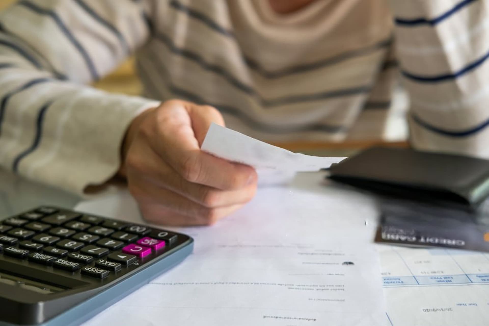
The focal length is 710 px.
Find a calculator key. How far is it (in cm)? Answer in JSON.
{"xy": [60, 218], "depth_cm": 42.5}
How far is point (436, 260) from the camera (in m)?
0.395
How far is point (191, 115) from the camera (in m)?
0.452
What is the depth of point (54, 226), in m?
0.414
